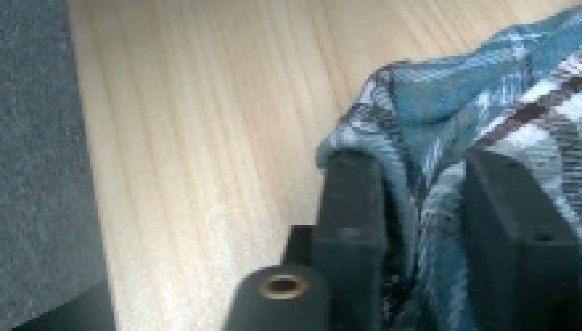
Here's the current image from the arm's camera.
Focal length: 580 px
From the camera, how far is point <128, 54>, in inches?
approximately 5.9 inches
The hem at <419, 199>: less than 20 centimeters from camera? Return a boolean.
true
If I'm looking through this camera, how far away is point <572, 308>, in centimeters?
approximately 6.3 centimeters
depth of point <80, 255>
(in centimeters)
approximately 83.1 centimeters
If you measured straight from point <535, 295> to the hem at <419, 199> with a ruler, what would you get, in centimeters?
approximately 3.1 centimeters
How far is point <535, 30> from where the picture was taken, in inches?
approximately 4.7 inches
